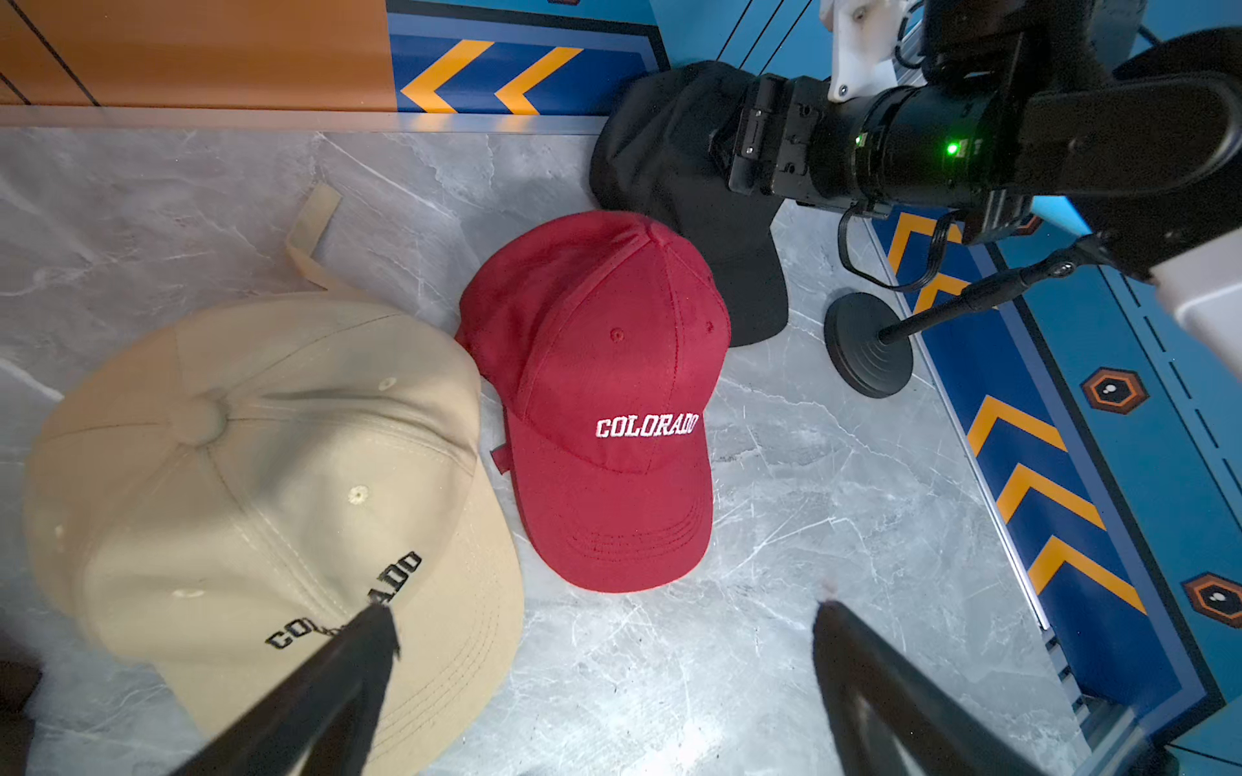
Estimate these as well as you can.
**Split the photo with one vertical cut so the red cap seen at (592, 332) and the beige cap seen at (256, 480) land in different parts: is the red cap seen at (592, 332) in the left or right part?**
Right

**If your gaze crosses the photo side to side and lands on the beige cap seen at (256, 480) later than the red cap seen at (592, 332), which edge is it heading toward, right or left?**
Left

